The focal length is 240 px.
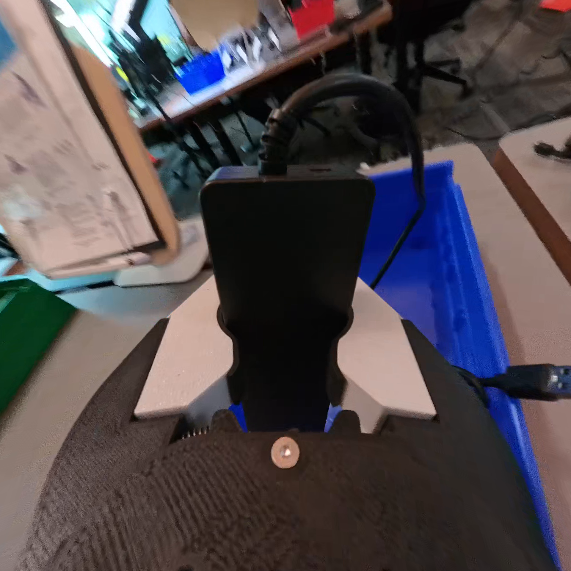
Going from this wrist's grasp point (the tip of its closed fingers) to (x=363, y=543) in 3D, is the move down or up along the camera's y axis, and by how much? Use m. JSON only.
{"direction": "down", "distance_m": 0.056}

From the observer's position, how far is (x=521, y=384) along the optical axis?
0.109 meters

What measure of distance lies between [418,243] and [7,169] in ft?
1.820

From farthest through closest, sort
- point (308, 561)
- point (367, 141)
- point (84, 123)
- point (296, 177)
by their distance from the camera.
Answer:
point (367, 141)
point (84, 123)
point (296, 177)
point (308, 561)

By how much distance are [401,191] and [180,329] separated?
25.5cm

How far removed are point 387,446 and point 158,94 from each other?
2475mm

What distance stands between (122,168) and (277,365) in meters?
0.311

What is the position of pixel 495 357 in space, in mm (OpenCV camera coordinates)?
(113, 39, 130)

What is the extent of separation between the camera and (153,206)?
0.962ft

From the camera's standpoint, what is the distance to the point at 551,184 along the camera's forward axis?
286 millimetres

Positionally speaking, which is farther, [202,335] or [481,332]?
[481,332]

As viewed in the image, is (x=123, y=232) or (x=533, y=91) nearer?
(x=123, y=232)

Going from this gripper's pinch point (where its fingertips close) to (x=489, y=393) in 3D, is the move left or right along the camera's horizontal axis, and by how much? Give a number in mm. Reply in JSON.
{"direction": "right", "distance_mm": 113}

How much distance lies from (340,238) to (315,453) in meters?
0.053

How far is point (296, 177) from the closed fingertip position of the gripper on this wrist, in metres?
0.093

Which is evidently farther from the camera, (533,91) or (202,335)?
(533,91)

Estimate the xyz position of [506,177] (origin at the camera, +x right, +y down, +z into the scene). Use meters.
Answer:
(0.309, -0.150, 0.335)

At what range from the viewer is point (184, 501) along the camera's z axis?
4.3 cm

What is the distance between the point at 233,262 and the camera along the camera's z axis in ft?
0.232

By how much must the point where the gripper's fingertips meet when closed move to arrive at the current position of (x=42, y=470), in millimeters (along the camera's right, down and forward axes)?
(-316, 256, 160)

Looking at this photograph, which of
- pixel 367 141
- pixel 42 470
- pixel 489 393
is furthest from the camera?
pixel 367 141

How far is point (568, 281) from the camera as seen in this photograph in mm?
233

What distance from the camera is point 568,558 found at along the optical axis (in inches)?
5.69

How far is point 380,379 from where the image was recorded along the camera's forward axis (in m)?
0.069

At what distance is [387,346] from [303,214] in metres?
0.051

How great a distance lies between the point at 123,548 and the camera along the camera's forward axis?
0.038 m

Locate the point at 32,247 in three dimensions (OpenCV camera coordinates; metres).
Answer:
(-0.410, -0.061, 0.387)
